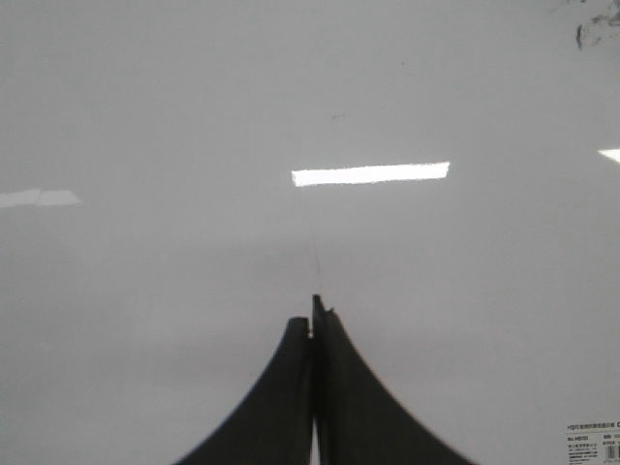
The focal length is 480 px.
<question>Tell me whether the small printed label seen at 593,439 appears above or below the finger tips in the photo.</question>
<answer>Below.</answer>
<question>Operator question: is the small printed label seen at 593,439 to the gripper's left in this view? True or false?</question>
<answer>False.</answer>
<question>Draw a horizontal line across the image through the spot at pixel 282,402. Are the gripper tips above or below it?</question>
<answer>Above.</answer>
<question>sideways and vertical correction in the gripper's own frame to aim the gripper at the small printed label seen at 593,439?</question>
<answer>Right by 7.2 inches, down by 6.8 inches.</answer>
